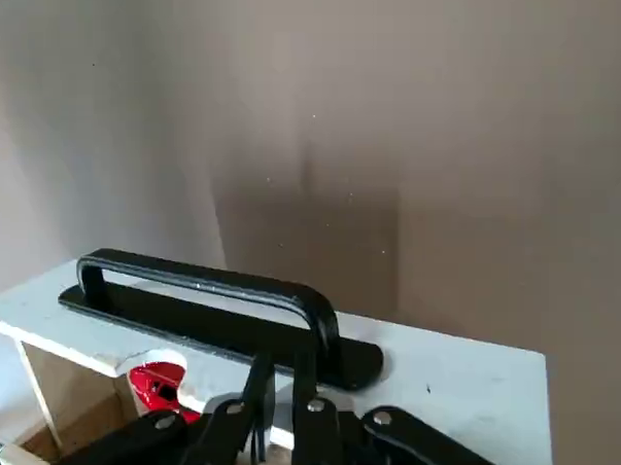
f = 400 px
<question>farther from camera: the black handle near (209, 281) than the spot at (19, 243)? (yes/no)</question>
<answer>no</answer>
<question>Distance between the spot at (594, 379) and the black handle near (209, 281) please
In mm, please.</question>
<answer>approx. 281 millimeters</answer>
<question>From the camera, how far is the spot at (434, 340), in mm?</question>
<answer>approx. 190 millimeters</answer>
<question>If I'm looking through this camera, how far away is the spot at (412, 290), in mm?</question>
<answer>approx. 323 millimeters</answer>
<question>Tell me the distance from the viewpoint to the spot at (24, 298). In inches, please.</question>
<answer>approx. 9.9 inches</answer>
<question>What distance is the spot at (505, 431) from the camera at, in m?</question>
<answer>approx. 0.144 meters</answer>
